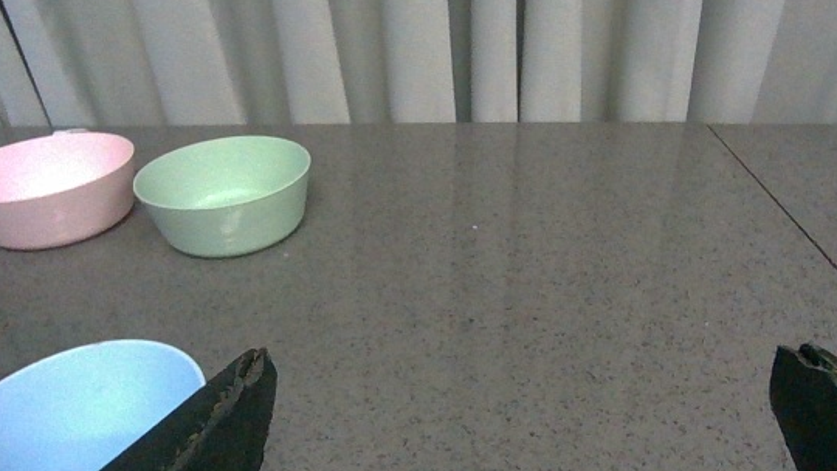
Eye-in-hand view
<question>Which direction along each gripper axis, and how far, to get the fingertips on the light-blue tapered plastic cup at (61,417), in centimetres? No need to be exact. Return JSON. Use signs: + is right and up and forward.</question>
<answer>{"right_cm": -15, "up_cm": -10, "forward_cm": 8}</answer>
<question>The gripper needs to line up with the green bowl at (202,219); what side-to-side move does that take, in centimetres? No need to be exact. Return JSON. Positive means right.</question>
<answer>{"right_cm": -16}</answer>
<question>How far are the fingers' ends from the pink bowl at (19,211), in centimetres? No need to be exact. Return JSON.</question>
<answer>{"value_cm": 41}</answer>
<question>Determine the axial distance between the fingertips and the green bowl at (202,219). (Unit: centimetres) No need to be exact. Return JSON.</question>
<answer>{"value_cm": 25}</answer>
